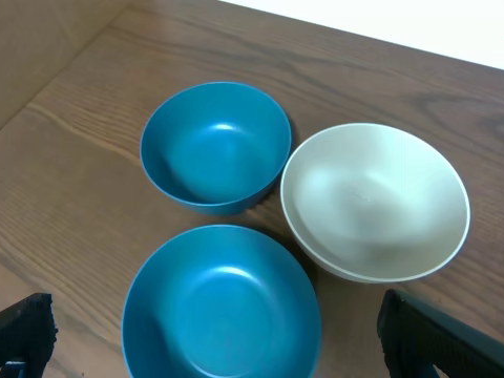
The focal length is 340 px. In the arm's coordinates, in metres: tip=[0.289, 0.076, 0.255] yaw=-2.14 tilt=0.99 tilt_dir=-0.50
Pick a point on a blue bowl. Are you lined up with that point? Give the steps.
Blue bowl: at (222, 320)
Going straight down, the gripper lands at: (235, 364)
Offset right in the image ≈ -0.012 m
Offset up in the image ≈ 0.040 m
Image right, in the arm's axes = (cos(yaw), sin(yaw)) = (cos(-2.14), sin(-2.14)) = (-0.539, -0.842)
Image up, in the arm's axes = (-sin(yaw), cos(yaw)) = (0.842, -0.539)
Move = offset right · image right + offset up · image up = -0.012 · (-0.539, -0.842) + 0.040 · (0.842, -0.539) = (0.040, -0.011) m
Goal = tip + move = (0.289, 0.076) + (0.040, -0.011) = (0.329, 0.065) m
Distance to move = √(0.040² + (-0.011)²) = 0.041 m
Lined up (within 0.02 m)? 0.041 ≥ 0.02, so no
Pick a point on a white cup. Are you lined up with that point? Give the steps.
White cup: at (376, 205)
Going straight down, the gripper lands at: (235, 364)
Offset right in the image ≈ 0.163 m
Offset up in the image ≈ 0.161 m
Image right, in the arm's axes = (cos(yaw), sin(yaw)) = (cos(-2.14), sin(-2.14)) = (-0.539, -0.842)
Image up, in the arm's axes = (-sin(yaw), cos(yaw)) = (0.842, -0.539)
Move = offset right · image right + offset up · image up = 0.163 · (-0.539, -0.842) + 0.161 · (0.842, -0.539) = (0.048, -0.224) m
Goal = tip + move = (0.289, 0.076) + (0.048, -0.224) = (0.337, -0.148) m
Distance to move = √(0.048² + (-0.224)²) = 0.229 m
Lined up (within 0.02 m)? 0.229 ≥ 0.02, so no
